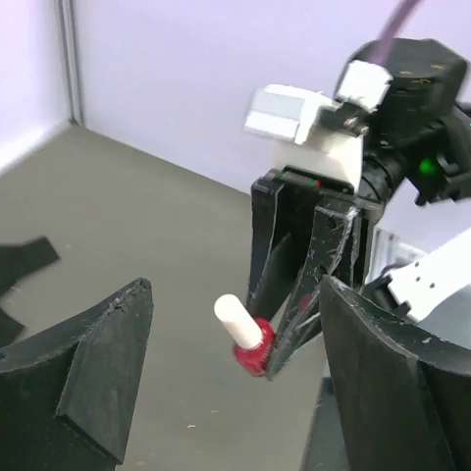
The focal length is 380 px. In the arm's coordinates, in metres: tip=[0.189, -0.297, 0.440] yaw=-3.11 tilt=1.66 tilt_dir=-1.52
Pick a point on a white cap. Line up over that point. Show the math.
White cap: at (234, 316)
Going straight down, the gripper lands: below the picture
Offset right in the picture ~ 0.009 m
Offset up in the picture ~ 0.025 m
Picture right, in the arm's axes = (cos(yaw), sin(yaw)) = (cos(-3.11), sin(-3.11)) = (-1.000, -0.032)
Picture up, in the arm's axes = (-sin(yaw), cos(yaw)) = (0.032, -1.000)
Move = offset right * picture right + offset up * picture up = 0.009 * (-1.000, -0.032) + 0.025 * (0.032, -1.000) = (-0.008, -0.025) m
Target = tip + move = (0.189, -0.297) + (-0.008, -0.025) = (0.181, -0.322) m
Length of the move = sqrt((-0.008)**2 + (-0.025)**2) = 0.026 m
Lined up before the move (within 0.02 m)? 0.026 >= 0.02, so no
